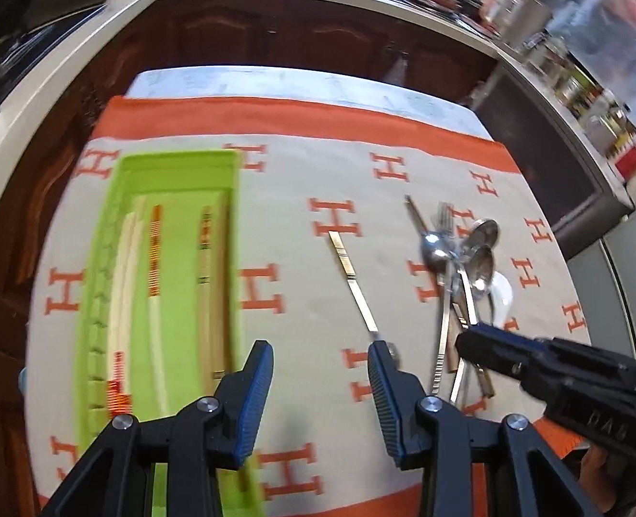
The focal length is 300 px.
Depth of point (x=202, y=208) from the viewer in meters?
about 0.263m
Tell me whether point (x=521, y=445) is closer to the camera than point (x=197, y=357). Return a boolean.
true
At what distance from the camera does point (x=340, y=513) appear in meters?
about 0.166m
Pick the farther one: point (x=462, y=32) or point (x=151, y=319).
point (x=462, y=32)
